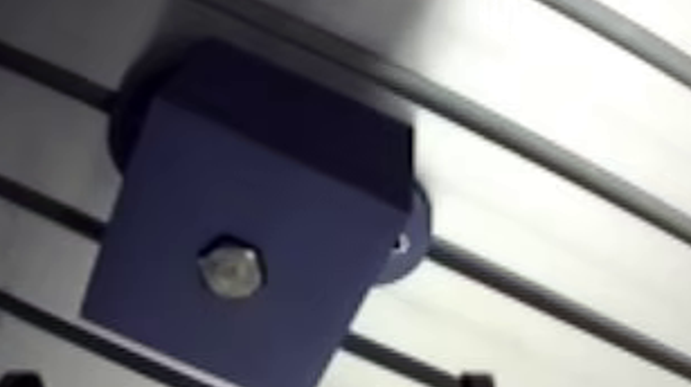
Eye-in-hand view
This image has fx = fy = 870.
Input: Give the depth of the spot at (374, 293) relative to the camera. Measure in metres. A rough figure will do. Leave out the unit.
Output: 0.32
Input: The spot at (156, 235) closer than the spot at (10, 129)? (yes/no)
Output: Yes.
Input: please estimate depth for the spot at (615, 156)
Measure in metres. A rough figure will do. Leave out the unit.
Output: 0.29
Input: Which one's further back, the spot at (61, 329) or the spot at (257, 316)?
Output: spot at (61, 329)
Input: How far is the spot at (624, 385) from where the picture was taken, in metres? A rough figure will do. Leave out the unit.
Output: 0.32
